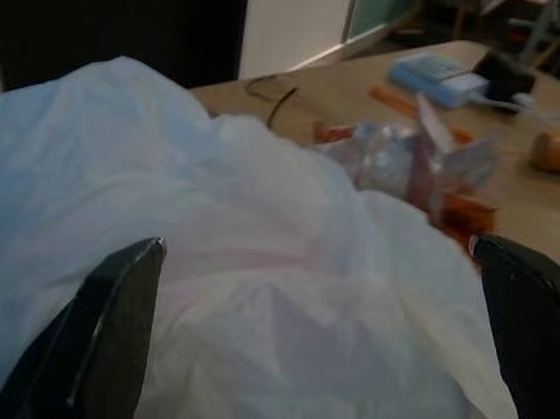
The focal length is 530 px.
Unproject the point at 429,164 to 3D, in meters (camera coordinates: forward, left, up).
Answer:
(0.320, -0.090, 0.028)

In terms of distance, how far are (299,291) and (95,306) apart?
0.188 ft

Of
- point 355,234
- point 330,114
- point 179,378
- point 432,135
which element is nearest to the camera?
point 179,378

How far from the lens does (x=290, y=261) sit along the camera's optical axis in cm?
13.5

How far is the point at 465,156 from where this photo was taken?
29.0 centimetres

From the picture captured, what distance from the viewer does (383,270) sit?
14.3 centimetres

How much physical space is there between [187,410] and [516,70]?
1.729 ft

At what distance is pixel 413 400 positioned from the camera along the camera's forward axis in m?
0.113

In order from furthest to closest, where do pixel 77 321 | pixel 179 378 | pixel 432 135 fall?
pixel 432 135, pixel 179 378, pixel 77 321

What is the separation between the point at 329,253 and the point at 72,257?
0.064 meters

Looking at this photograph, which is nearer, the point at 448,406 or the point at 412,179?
the point at 448,406

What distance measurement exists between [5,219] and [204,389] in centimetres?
5.8

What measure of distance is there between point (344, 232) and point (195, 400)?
0.061 m

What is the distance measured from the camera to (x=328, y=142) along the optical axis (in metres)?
0.329

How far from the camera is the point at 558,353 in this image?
8.0 centimetres

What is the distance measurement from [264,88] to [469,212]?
255 mm

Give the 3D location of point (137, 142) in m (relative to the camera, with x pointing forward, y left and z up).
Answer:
(0.142, 0.039, 0.018)

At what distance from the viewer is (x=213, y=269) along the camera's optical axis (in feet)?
0.411

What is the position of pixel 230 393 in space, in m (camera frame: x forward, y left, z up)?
(0.106, 0.010, -0.036)

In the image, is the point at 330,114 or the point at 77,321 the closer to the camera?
the point at 77,321

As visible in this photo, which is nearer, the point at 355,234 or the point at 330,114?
the point at 355,234

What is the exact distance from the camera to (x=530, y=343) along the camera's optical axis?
8.7cm

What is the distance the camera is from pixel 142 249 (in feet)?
0.325
